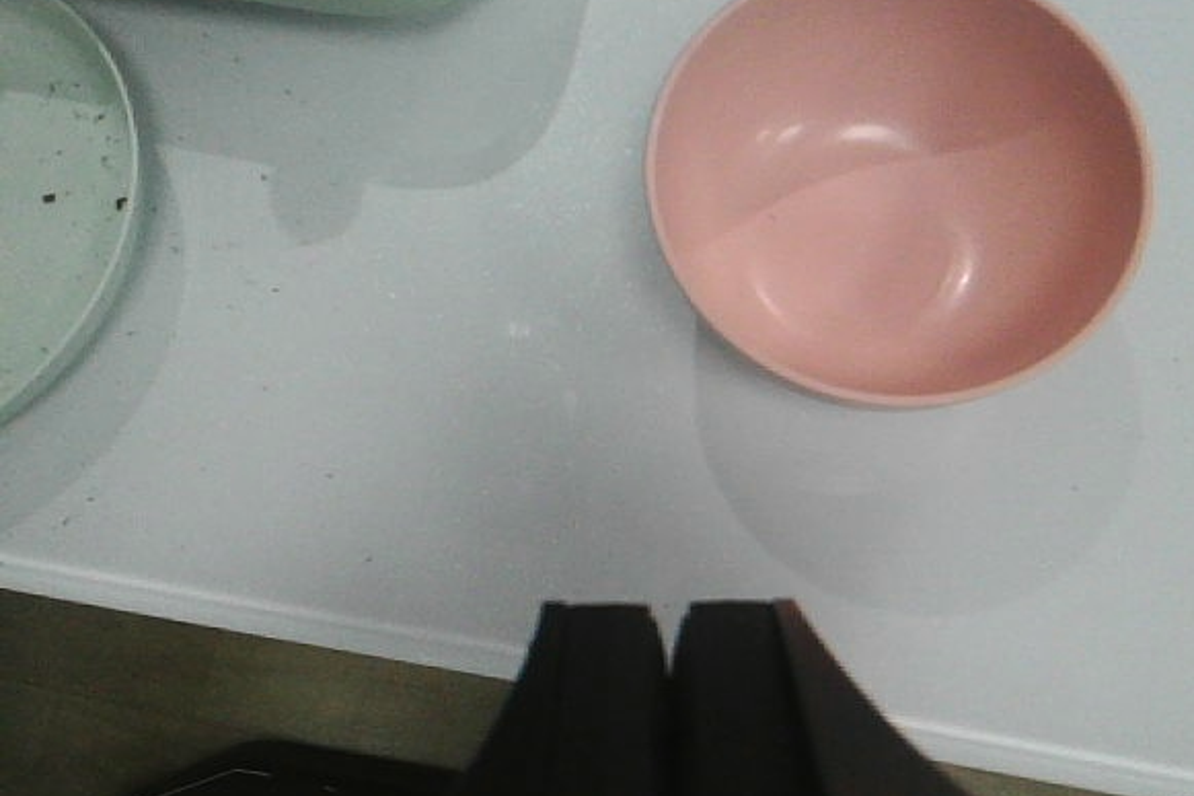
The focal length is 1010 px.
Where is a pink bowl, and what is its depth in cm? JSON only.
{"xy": [897, 167], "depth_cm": 33.2}
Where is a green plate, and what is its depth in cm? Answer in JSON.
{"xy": [70, 171], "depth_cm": 34.2}
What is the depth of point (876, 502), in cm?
31.2
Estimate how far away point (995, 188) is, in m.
0.318
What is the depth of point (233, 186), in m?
0.346
